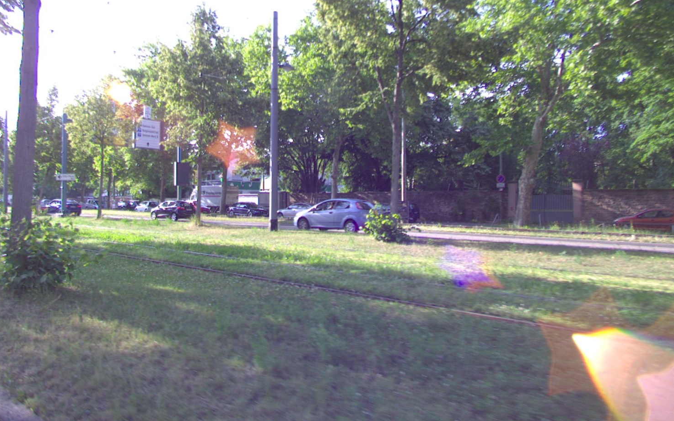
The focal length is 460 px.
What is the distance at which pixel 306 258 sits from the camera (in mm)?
10100

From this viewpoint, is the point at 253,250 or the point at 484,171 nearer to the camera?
the point at 253,250

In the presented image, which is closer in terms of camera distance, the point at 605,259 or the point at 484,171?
the point at 605,259

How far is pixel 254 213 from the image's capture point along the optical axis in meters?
37.6

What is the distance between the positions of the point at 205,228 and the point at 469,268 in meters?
14.0

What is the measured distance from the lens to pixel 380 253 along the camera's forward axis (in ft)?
37.1

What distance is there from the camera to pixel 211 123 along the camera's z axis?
64.5 feet

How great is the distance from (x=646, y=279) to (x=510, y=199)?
28817 millimetres

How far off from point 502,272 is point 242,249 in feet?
19.7

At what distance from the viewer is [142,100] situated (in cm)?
4722

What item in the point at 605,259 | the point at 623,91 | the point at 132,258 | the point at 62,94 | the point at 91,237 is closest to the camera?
the point at 132,258

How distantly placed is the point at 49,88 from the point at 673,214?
41.9 meters

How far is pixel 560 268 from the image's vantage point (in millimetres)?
9959

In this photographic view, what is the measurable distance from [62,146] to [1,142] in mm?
14279

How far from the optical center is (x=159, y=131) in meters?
34.6

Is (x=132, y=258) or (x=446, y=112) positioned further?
(x=446, y=112)

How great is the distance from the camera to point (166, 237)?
51.7ft

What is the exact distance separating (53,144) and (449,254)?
29117mm

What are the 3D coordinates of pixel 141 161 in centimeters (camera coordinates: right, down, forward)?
(-1927, -466, 4318)

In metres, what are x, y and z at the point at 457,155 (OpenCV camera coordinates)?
(11.10, -5.01, 43.57)

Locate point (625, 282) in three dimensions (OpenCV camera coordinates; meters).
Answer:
(4.60, 1.11, 7.93)

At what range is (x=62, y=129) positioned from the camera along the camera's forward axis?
30005 mm

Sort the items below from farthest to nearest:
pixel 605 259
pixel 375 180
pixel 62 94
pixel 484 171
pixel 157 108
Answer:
pixel 375 180 > pixel 484 171 > pixel 157 108 > pixel 62 94 > pixel 605 259
